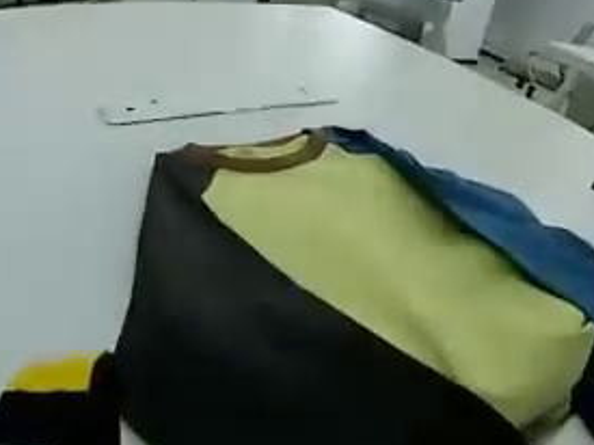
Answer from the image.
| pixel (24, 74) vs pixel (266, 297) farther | Pixel (24, 74) |
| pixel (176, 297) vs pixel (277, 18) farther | Pixel (277, 18) |
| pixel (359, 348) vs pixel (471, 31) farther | Pixel (471, 31) |
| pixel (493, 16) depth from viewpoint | 444.6 cm |
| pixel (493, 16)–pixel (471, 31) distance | 70.7 cm |
